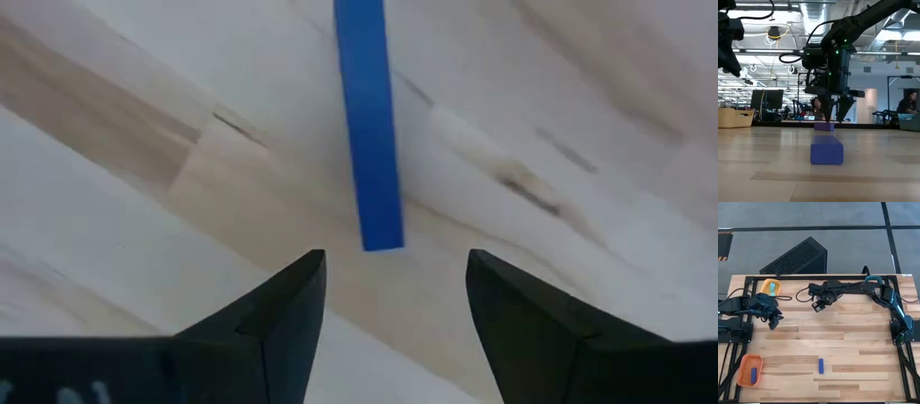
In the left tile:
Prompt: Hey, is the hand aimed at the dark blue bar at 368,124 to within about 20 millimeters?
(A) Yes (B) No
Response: (B)

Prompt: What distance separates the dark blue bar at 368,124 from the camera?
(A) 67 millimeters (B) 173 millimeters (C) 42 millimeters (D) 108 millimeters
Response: (D)

